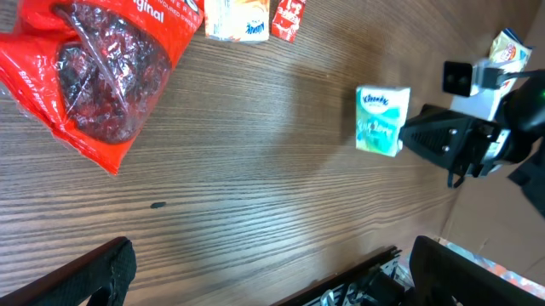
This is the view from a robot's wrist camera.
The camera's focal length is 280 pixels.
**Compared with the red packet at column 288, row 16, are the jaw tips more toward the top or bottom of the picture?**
Bottom.

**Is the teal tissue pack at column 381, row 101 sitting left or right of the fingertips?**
Right.

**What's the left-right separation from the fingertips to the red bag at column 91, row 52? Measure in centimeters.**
Left by 9.0 centimeters.

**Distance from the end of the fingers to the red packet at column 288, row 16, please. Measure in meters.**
0.232 meters.

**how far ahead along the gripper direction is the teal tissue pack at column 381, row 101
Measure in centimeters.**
23.2 centimeters.

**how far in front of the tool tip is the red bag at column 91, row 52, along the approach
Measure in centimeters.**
7.5 centimeters.

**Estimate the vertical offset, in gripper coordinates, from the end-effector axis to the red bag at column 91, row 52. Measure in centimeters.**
Up by 5.8 centimeters.

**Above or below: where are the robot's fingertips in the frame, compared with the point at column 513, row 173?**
Below.

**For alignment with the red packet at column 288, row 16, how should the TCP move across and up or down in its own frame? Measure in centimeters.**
Right by 1.5 centimeters, up by 7.5 centimeters.

